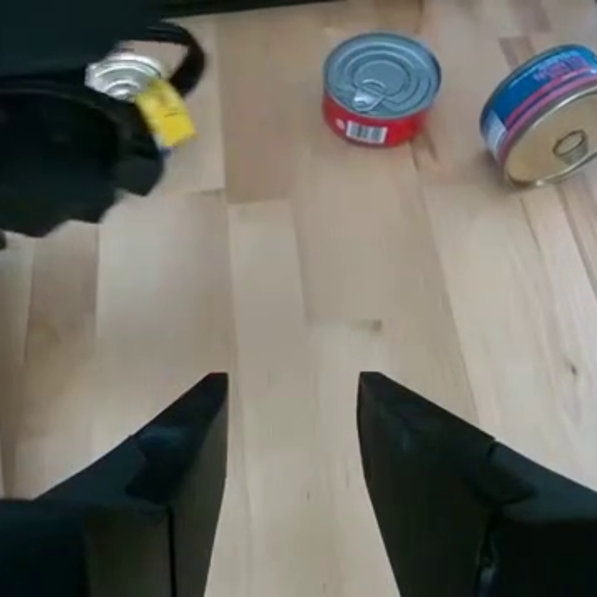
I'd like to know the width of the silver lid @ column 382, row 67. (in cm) around 8.3 centimetres
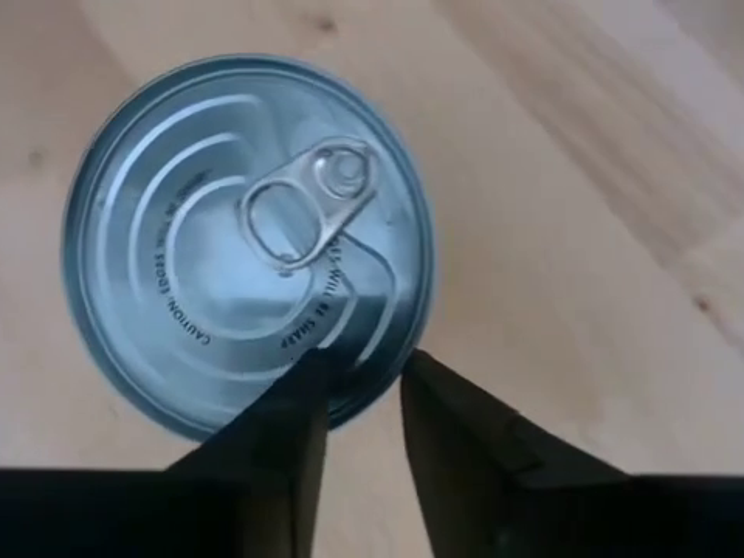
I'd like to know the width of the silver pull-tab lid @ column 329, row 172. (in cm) around 1.8 centimetres
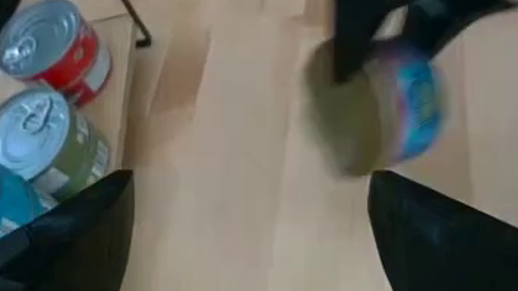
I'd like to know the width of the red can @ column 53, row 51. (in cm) around 10.1 centimetres
